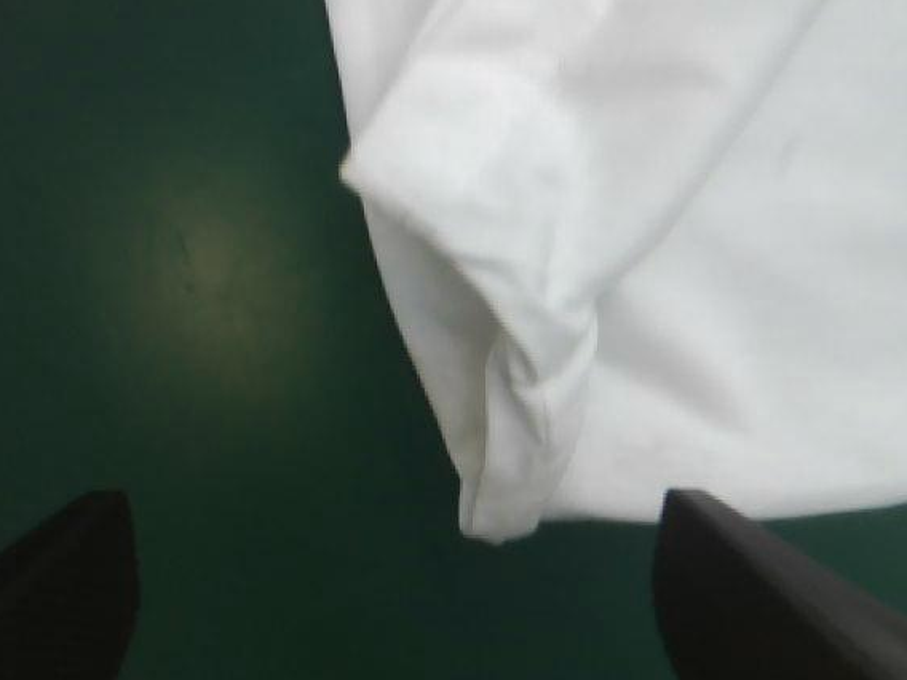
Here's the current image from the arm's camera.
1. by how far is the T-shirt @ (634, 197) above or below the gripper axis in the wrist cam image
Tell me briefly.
A correction of 4.5 cm up.
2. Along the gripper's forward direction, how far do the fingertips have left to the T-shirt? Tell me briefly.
About 4.0 cm along the axis.
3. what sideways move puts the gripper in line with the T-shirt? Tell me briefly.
Just about 4.2 cm to the right.
